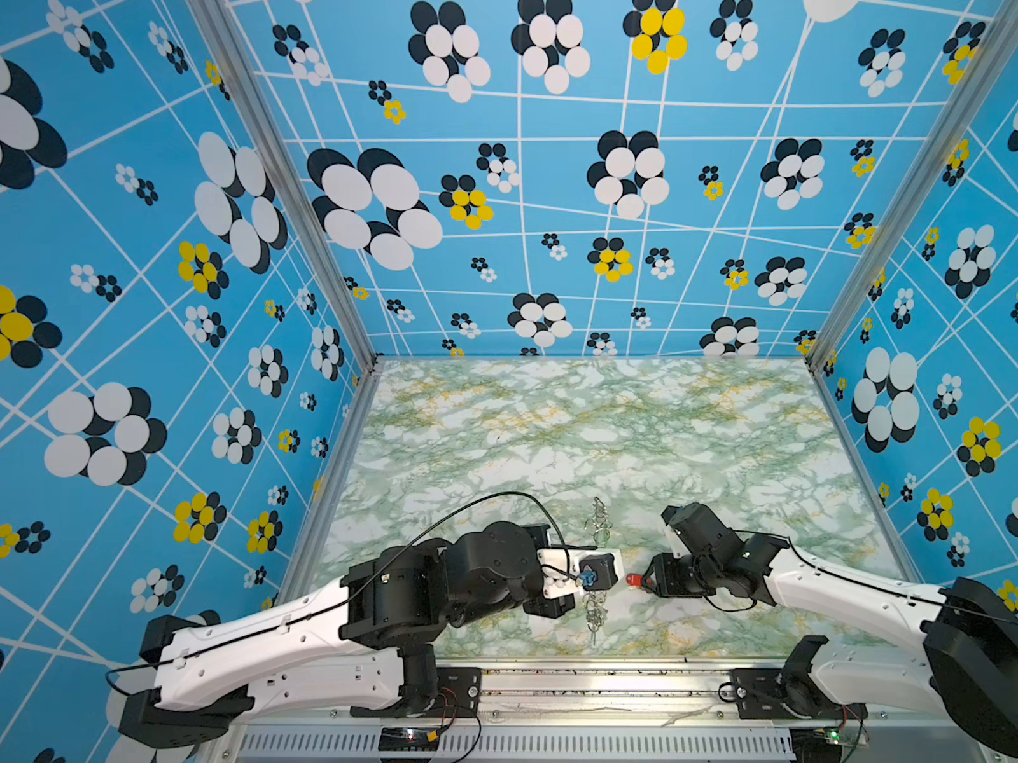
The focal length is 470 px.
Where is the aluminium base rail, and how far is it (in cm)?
(558, 711), 73.7 cm
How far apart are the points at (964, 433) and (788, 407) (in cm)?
35.2
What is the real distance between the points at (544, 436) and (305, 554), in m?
0.547
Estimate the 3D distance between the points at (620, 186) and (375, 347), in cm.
74.5
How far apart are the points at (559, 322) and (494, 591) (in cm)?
84.5
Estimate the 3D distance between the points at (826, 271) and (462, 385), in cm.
89.0
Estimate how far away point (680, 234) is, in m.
0.999
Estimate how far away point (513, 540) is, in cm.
43.5
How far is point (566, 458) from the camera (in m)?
1.038
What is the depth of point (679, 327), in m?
1.189
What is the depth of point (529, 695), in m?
0.760
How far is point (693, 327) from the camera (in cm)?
119.5
